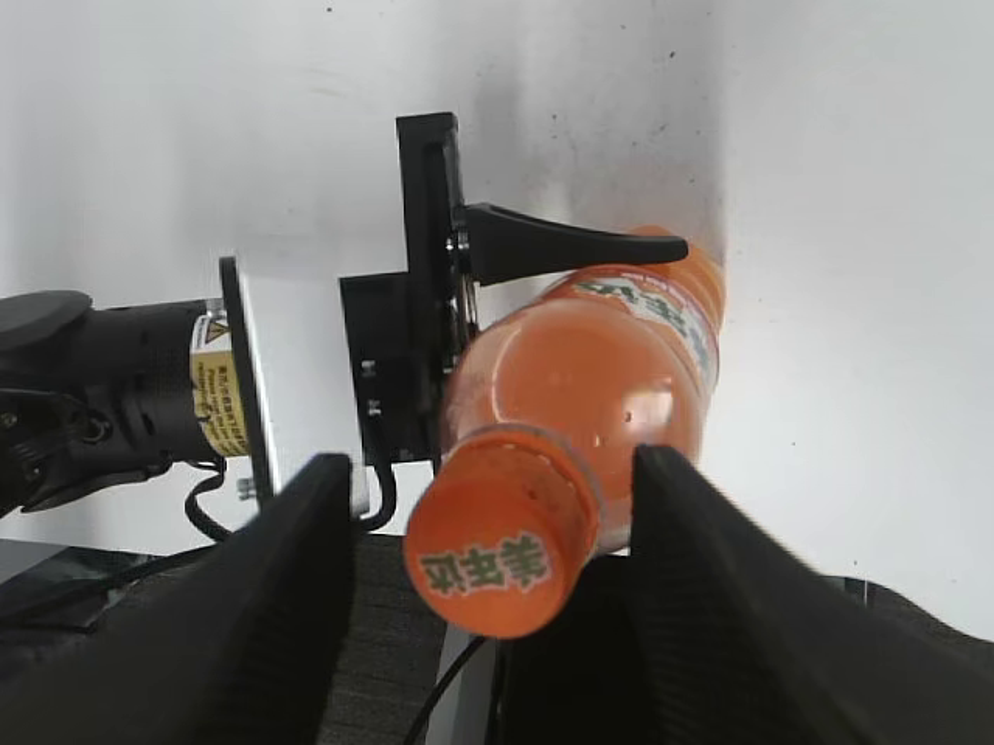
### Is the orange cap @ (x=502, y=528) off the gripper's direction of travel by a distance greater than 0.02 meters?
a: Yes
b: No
b

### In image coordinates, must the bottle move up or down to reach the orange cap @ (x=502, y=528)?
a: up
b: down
b

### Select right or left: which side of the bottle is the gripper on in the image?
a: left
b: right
a

